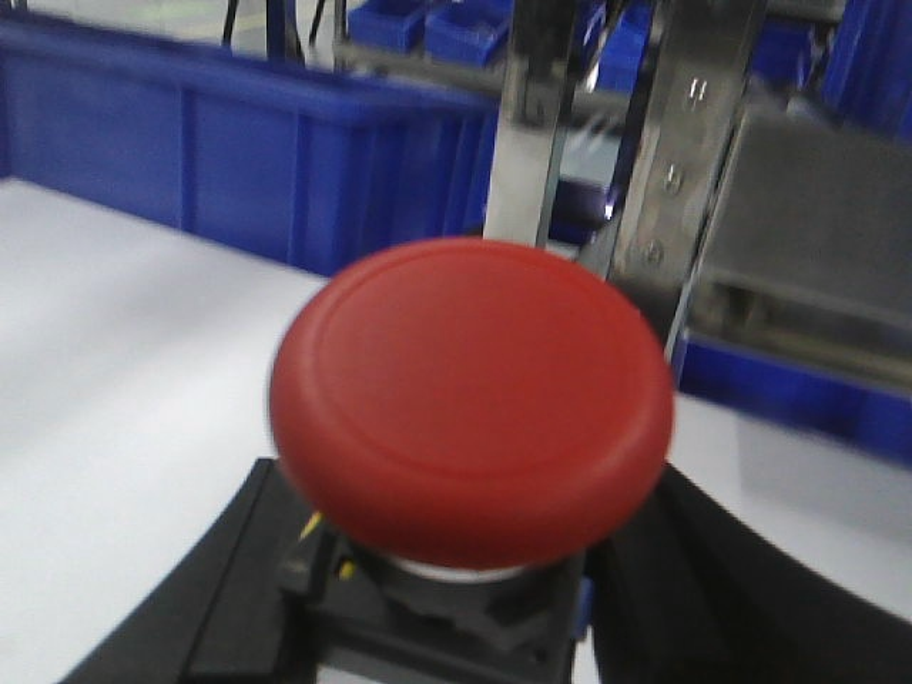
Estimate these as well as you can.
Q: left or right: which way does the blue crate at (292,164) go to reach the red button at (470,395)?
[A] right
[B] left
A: A
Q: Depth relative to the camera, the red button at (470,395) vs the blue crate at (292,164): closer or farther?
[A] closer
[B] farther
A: A
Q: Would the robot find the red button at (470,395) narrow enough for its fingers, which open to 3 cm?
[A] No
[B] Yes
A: A
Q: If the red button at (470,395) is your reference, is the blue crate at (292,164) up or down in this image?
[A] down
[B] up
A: B
